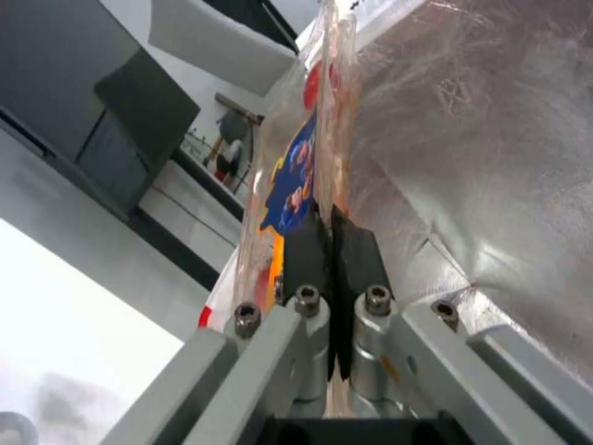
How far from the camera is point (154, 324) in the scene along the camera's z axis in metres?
0.81

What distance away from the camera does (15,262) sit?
2.264ft

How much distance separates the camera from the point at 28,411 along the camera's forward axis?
0.84 m

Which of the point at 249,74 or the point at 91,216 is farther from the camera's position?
the point at 249,74

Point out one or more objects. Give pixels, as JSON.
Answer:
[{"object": "container", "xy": [296, 167]}]

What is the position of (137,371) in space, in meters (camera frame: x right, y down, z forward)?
(-0.453, 0.317, 0.841)

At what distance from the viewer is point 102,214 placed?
0.87 meters

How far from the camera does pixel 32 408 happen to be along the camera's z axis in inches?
32.87

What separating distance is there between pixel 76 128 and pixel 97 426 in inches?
25.78

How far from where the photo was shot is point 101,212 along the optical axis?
2.869 ft

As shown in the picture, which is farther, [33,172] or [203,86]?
[203,86]

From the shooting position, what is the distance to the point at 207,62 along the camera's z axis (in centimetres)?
162.2

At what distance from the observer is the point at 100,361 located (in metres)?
0.81

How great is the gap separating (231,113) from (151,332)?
1913 millimetres

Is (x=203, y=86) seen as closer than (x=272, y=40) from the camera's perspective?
No

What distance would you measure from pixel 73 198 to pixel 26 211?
0.12 meters

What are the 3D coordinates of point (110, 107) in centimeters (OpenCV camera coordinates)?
(-53.7, -24.4, 85.2)

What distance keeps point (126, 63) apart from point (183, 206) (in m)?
0.44
